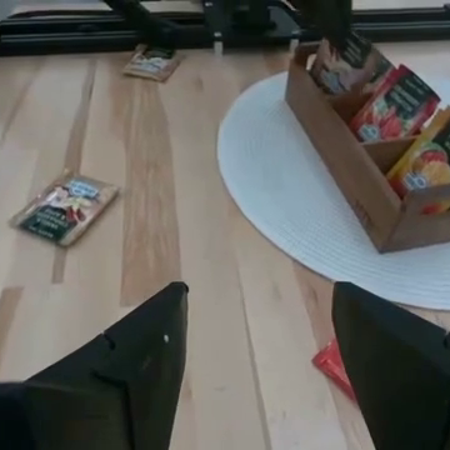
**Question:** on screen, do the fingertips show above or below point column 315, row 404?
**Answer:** above

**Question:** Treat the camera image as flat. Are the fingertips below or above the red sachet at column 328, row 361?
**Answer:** above

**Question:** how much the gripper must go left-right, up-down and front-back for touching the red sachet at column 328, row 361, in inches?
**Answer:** 2.3 right; 4.7 down; 4.8 forward

